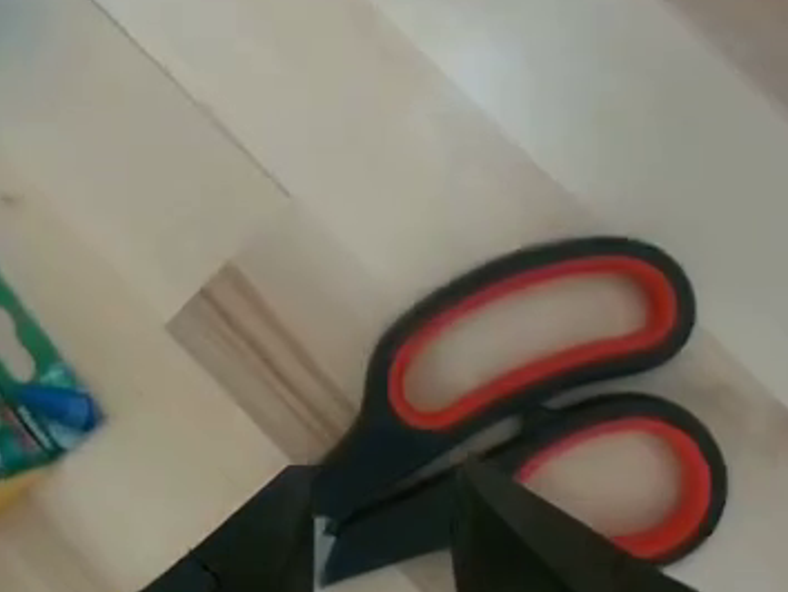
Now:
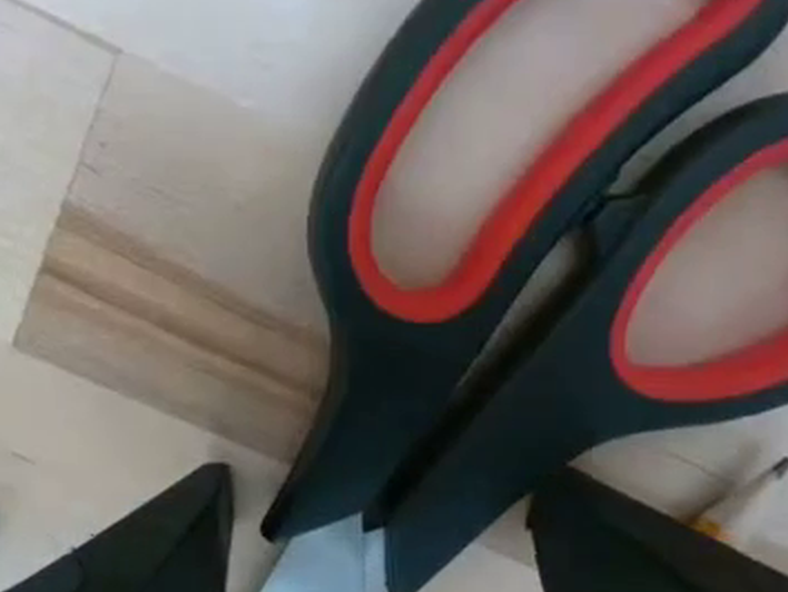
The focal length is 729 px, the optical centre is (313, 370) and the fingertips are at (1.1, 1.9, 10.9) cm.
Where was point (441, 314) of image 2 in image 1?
[425, 427]
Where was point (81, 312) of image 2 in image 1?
[215, 328]
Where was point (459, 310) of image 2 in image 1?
[436, 428]
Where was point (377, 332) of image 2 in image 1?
[387, 421]
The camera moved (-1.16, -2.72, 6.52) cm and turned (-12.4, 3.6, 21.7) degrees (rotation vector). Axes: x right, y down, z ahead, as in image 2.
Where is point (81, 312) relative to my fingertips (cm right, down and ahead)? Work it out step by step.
Same point in image 1: (215, 328)
Lens distortion: small
With the camera's turn undone = (215, 328) rotated by (12.4, -3.6, -21.7) degrees = (126, 218)
Shift in y = 218 − 312 = -94 px
Pixels from centre = 218 − 370 = -152 px
Depth = (focal length × move down − pixels from centre × move ahead) / shift = (729 × (-2.72) − (-152) × 6.52) / (-94) = (-1982.88 − (-991.04)) / (-94) = -991.84 / (-94) = 10.6 cm
Right of the camera = (x − centre x) × depth / focal length = (81 − 313) × 10.6 / 729 = -3.4 cm
Down from the camera = (y − centre y) × depth / focal length = (312 − 370) × 10.6 / 729 = -0.8 cm
From the fingertips = (right, down, depth) − fingertips = (-3.4, -0.8, 10.6) − (1.1, 1.9, 10.9) = (-4.5, -2.7, -0.3) cm
If I closed now, would that point be between the fingertips? no
